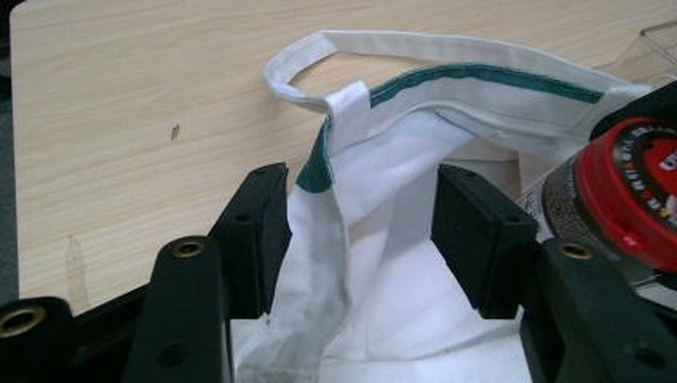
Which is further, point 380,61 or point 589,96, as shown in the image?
point 380,61

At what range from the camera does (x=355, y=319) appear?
19.8 centimetres

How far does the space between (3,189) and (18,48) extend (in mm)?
834

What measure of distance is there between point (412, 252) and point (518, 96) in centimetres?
11.8

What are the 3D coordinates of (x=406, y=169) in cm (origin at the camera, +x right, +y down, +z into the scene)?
(4.0, -1.3, 20.3)

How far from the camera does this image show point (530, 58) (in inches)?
10.88

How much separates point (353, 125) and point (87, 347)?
132 mm

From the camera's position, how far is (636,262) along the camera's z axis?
0.424 ft

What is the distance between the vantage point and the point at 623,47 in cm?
39.5

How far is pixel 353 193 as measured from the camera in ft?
0.628

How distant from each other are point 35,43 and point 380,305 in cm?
38.2

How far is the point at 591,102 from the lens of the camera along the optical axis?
7.98 inches

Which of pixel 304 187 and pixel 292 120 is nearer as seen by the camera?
pixel 304 187

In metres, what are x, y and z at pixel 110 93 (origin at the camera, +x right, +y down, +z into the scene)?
(-0.195, -0.085, 0.295)

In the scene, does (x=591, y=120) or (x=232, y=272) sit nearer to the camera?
(x=232, y=272)

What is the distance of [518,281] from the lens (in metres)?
0.081

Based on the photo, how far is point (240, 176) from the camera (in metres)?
0.264

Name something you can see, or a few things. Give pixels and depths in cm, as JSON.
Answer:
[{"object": "candy tin", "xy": [615, 192], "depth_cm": 12.9}]
